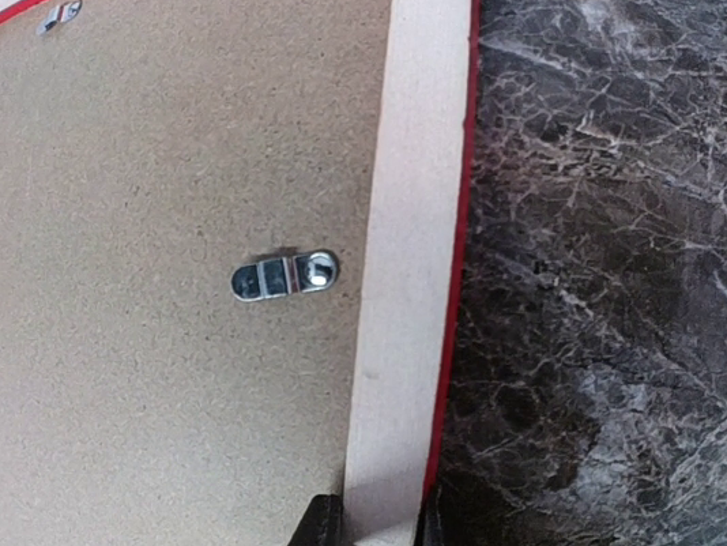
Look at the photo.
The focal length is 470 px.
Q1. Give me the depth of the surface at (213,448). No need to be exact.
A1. 11 cm.

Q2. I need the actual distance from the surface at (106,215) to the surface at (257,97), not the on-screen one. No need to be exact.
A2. 5 cm.

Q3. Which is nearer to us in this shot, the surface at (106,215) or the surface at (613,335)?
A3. The surface at (613,335).

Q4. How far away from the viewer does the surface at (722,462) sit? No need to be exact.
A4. 8 cm.

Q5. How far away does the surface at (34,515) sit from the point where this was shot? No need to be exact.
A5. 14 cm.

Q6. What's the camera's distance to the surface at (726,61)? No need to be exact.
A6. 8 cm.

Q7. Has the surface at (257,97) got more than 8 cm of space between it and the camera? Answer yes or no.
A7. Yes.

